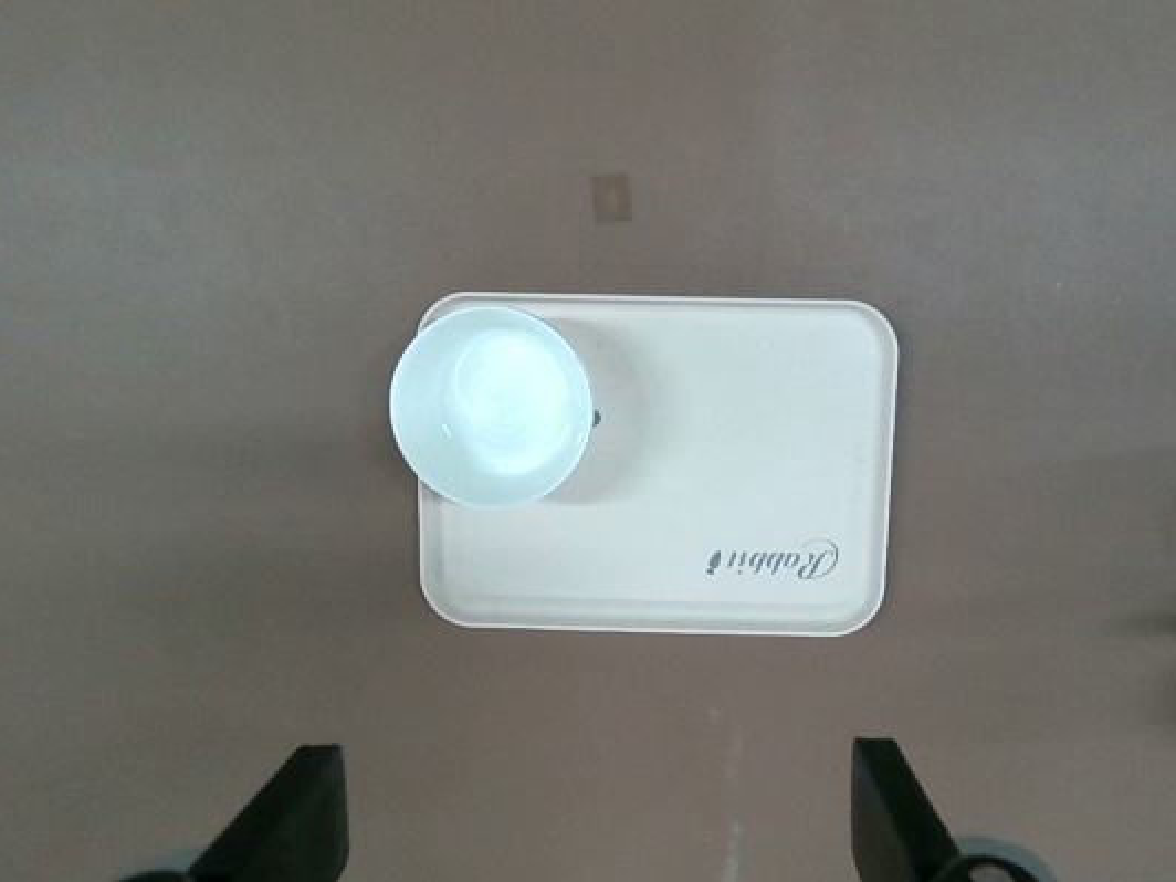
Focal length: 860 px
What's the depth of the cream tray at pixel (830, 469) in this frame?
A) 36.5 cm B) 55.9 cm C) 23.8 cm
B)
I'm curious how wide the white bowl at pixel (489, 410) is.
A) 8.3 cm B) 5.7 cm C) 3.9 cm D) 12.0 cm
D)
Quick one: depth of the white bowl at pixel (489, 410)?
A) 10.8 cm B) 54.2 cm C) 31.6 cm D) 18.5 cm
B)
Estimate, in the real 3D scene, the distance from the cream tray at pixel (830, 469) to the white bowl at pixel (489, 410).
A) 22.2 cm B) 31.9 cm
A)
